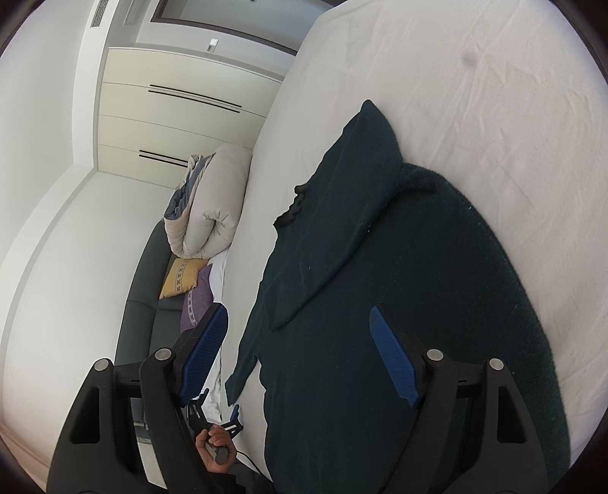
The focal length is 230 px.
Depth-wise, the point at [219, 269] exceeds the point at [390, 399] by 1365 millimeters.
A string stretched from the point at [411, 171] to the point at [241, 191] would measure 1372 millimeters.
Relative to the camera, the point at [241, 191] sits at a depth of 1423 millimeters.
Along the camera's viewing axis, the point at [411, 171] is 170 millimeters out.
